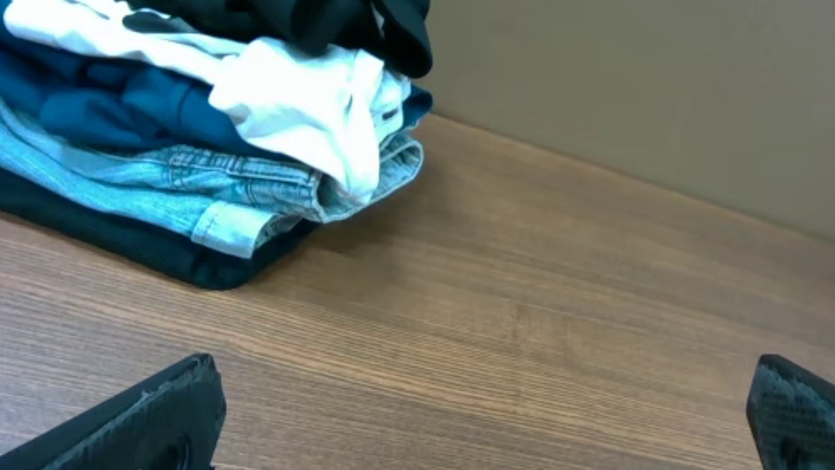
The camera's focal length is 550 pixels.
- Measure the sideways offset of the white garment at (x=312, y=106) from the jaws. [cm]
= left: 9.3
- Determine if the end effector, advanced 15 centimetres along its pointing direction, would still be short of the cloth at (x=227, y=227).
= Yep.
- Quick check: fingertips to the black fabric at (x=156, y=247), along the approach axis, how far? [cm]
= 18.6
